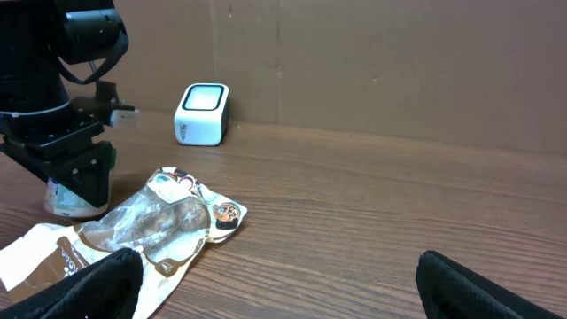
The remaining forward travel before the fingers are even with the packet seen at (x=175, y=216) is 19.8 cm.
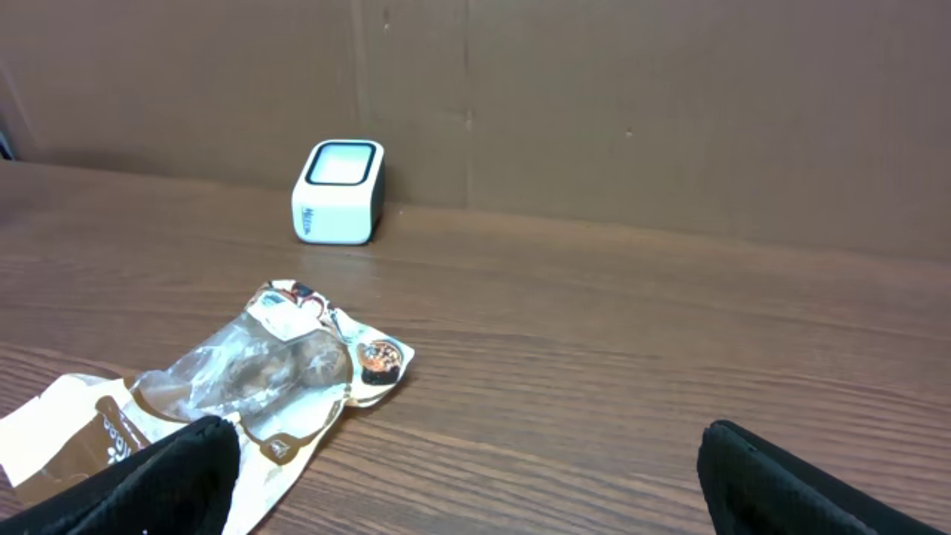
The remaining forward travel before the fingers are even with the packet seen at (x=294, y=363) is 19.8 cm.
